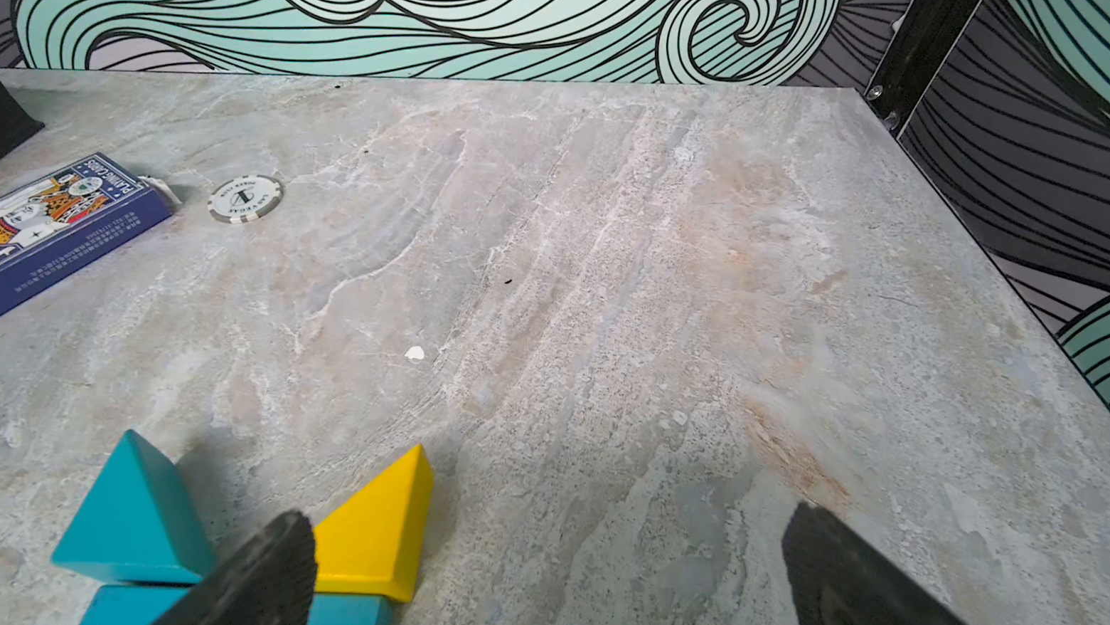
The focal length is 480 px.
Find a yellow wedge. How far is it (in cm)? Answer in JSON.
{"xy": [382, 527], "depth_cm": 15.3}
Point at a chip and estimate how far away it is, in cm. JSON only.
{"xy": [244, 197], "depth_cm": 29.1}
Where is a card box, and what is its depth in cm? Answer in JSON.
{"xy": [43, 232], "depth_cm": 24.4}
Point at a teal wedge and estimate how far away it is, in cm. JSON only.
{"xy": [136, 514], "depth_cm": 15.0}
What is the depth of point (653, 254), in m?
0.265
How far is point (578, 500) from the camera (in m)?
0.179
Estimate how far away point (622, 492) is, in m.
0.181
